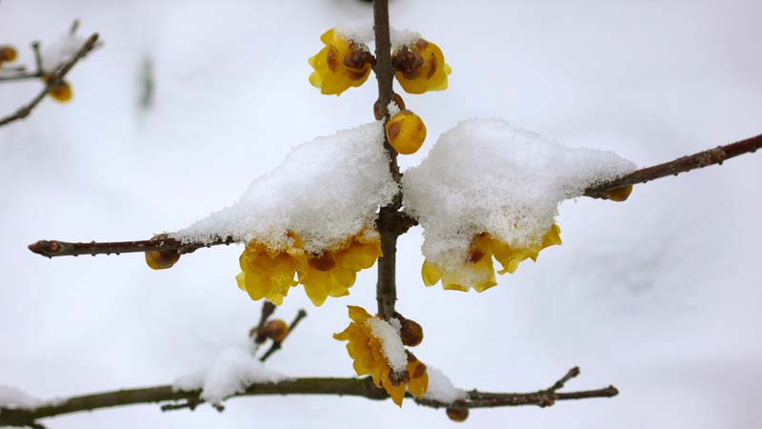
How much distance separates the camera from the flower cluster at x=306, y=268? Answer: 19.5cm from the camera.
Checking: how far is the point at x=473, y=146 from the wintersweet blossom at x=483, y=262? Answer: 3.2cm or so.
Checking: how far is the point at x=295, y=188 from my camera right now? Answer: Estimated at 19.7cm.
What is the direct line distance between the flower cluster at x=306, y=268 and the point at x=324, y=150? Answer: It's about 3.4cm.
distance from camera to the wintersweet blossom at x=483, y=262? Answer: The depth is 19.7cm.
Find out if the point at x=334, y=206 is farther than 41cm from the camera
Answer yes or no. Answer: No
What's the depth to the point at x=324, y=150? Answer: About 20.4cm from the camera.
